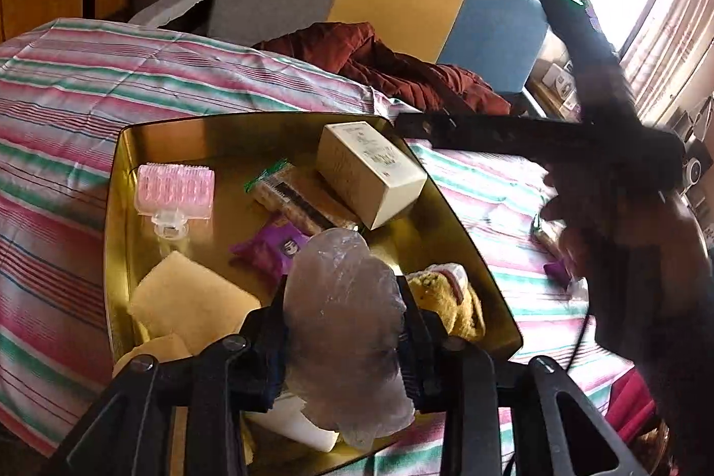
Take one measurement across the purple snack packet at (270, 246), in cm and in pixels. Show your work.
True size ≈ 4.3 cm
Edge pixels: (254, 266), (291, 223)
Size in the image = sqrt((291 - 254)^2 + (266 - 223)^2) = 57 px
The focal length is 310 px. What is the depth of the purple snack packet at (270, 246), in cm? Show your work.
Distance = focal length * true size / size in the image = 310 * 4.3 / 57 = 23.4 cm
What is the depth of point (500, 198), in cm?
42.7
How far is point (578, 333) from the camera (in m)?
0.31
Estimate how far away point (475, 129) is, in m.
0.13
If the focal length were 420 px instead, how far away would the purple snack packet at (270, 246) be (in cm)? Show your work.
Distance = focal length * true size / size in the image = 420 * 4.3 / 57 = 31.7 cm
